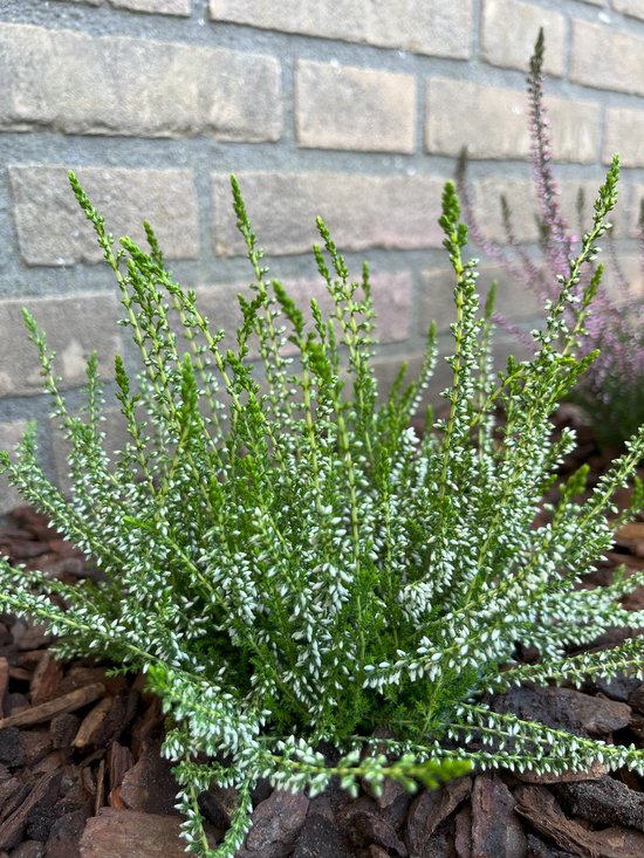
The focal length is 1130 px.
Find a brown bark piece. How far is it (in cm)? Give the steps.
Pixel: (567, 709)
Opposite edges: (497, 699), (630, 719)
Span in pixels = √((630 - 497)² + (719 - 699)²) = 134 px
Physical span ≈ 7.4 cm
Distance from the camera = focal length · physical span / span in pixels = 1130 · 7.4 / 134 = 62.4 cm
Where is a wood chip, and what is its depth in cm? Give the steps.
Pixel: (131, 836)
Opposite edges: (82, 835), (184, 841)
Span in pixels = √((184 - 82)² + (841 - 835)²) = 102 px
Physical span ≈ 5.1 cm
Distance from the camera = focal length · physical span / span in pixels = 1130 · 5.1 / 102 = 56.5 cm
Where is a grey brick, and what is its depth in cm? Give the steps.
Pixel: (336, 205)
Opposite edges: (214, 212), (439, 210)
Span in pixels = √((439 - 214)² + (212 - 210)²) = 225 px
Physical span ≈ 18.4 cm
Distance from the camera = focal length · physical span / span in pixels = 1130 · 18.4 / 225 = 92.4 cm
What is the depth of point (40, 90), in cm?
74.2
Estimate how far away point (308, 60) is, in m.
0.876
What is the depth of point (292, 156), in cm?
88.4
